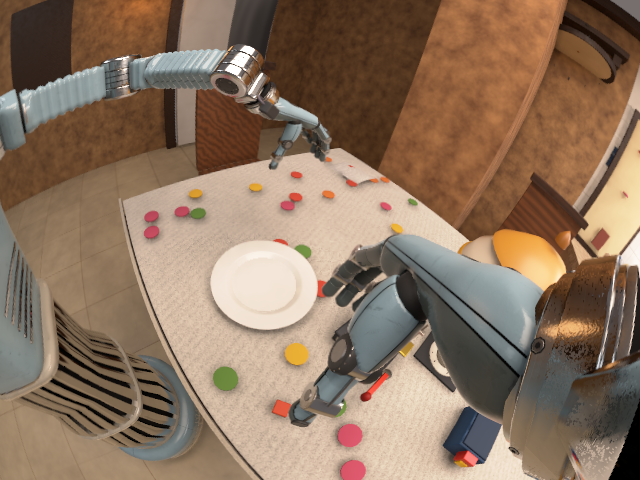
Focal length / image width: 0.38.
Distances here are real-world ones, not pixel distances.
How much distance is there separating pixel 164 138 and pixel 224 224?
2530 mm

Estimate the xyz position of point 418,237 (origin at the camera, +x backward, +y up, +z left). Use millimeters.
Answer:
(-131, 1, -56)

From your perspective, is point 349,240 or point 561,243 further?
point 349,240

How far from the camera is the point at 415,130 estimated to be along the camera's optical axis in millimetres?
1031

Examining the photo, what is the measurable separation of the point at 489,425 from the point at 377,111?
112.09 inches

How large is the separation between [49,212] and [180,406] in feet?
7.54

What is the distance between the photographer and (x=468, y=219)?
7.096 ft

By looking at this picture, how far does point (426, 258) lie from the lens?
9.7 centimetres

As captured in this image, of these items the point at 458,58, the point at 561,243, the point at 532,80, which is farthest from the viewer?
the point at 458,58

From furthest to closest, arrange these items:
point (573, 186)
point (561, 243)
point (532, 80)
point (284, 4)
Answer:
point (284, 4) → point (573, 186) → point (532, 80) → point (561, 243)

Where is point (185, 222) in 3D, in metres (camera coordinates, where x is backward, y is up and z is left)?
(-0.653, 0.052, 0.403)

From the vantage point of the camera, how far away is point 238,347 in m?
0.45

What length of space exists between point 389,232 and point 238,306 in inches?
22.75

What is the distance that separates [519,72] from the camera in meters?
0.56

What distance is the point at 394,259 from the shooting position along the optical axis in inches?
4.87

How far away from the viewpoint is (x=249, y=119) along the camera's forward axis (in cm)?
134.1

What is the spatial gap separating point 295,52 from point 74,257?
3424mm

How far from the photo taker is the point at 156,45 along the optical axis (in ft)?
4.90

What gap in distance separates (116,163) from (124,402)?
2752 millimetres

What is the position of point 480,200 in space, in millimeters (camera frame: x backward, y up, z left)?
(-2001, 386, -1567)

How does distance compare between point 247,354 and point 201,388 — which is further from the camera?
point 247,354

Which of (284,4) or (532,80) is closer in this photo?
(532,80)

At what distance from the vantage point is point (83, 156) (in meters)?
1.63
